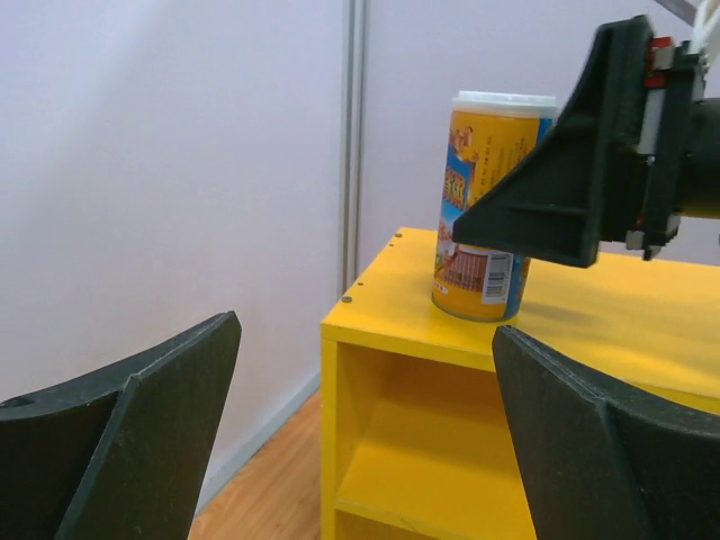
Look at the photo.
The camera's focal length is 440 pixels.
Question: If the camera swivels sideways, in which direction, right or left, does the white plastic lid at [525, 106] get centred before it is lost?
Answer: right

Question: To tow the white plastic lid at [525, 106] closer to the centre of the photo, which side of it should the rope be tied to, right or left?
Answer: left

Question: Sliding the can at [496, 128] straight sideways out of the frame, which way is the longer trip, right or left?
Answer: left

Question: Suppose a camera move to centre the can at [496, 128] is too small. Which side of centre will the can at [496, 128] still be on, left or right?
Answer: right

